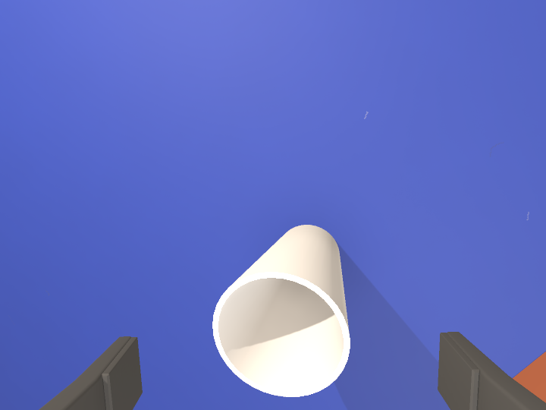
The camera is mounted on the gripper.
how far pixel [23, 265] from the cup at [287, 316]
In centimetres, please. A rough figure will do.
28 cm
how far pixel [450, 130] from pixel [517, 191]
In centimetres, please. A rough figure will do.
6 cm
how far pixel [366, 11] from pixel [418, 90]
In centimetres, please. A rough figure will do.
6 cm
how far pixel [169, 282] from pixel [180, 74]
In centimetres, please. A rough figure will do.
18 cm
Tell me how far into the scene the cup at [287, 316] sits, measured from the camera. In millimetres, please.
242 mm
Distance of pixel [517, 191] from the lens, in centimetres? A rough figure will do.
24 cm
